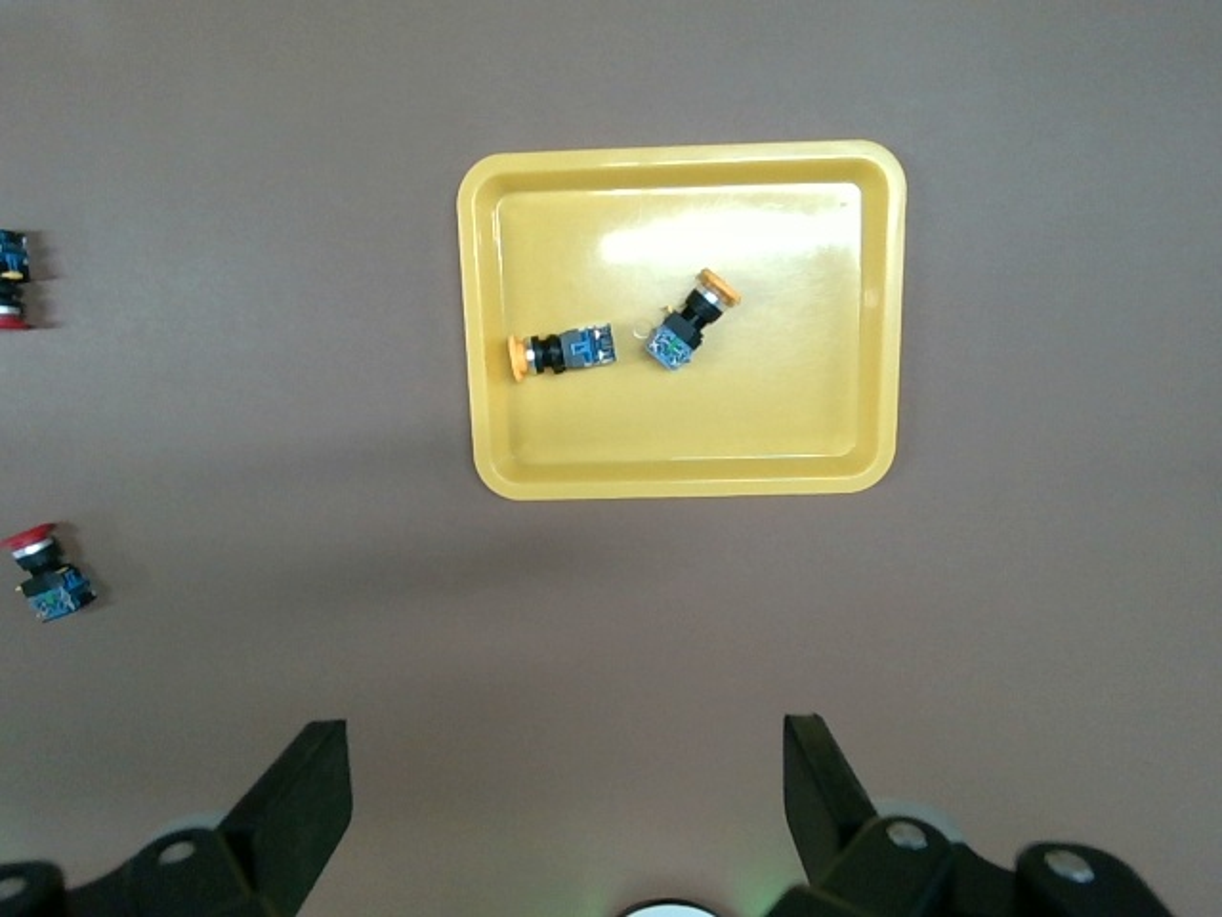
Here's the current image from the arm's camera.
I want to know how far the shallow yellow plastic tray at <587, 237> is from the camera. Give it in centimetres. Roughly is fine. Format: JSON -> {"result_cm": 58}
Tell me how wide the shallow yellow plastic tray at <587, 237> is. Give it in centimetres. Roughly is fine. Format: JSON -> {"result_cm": 33}
